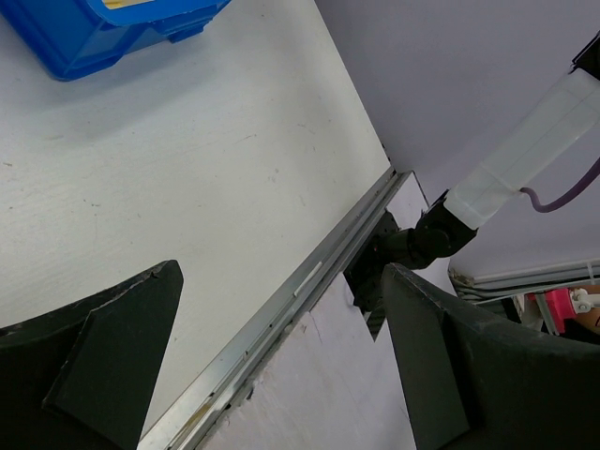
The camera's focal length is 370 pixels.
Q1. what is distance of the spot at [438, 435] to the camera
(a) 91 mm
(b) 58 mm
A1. (a)

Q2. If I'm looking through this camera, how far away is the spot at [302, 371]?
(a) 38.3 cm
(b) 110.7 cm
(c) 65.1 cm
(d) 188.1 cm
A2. (a)

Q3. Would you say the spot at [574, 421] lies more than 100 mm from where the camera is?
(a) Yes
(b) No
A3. (b)

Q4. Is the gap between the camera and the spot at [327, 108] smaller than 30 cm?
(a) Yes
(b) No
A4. (b)

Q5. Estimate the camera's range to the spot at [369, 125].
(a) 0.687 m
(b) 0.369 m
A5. (a)

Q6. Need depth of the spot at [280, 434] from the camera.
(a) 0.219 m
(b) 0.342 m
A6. (b)

